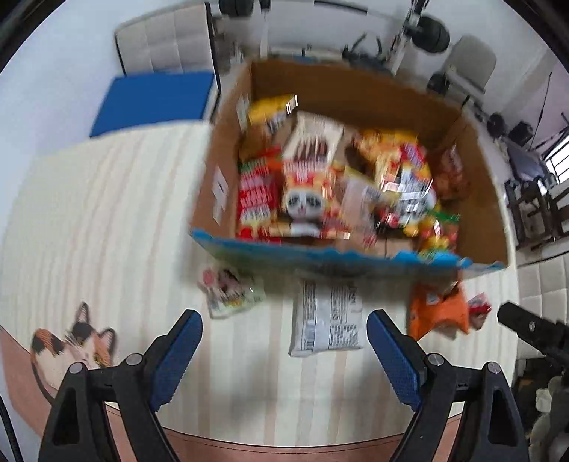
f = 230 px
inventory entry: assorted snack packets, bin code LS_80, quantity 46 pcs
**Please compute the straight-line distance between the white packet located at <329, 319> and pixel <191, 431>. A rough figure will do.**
~22 centimetres.

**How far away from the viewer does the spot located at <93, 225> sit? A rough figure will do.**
~26 centimetres.

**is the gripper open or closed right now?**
the gripper is open.

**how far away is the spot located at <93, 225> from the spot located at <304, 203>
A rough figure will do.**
~31 centimetres.

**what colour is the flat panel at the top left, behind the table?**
it's blue.

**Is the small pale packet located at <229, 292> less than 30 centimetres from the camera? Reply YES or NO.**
YES.

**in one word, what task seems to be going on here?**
sorting

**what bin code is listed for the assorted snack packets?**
the bin code is LS_80.

